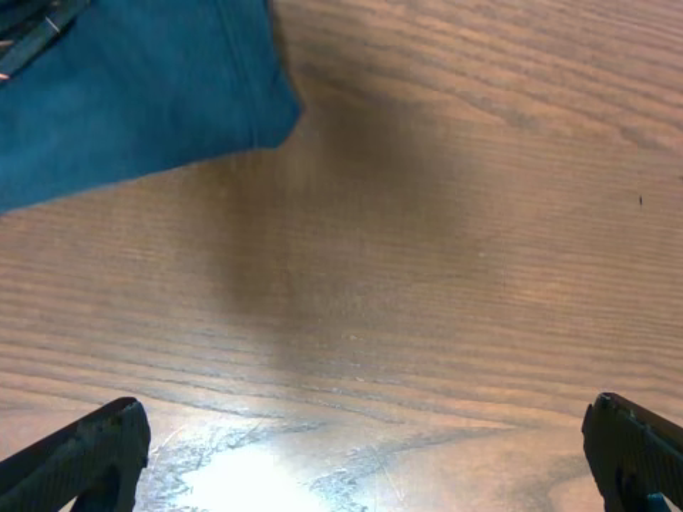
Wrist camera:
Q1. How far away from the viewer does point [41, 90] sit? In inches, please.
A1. 7.5 in

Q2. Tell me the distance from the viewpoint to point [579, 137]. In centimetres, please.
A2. 28.7 cm

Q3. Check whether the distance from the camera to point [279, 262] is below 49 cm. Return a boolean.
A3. True

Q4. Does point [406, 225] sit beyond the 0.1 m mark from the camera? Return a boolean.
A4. True

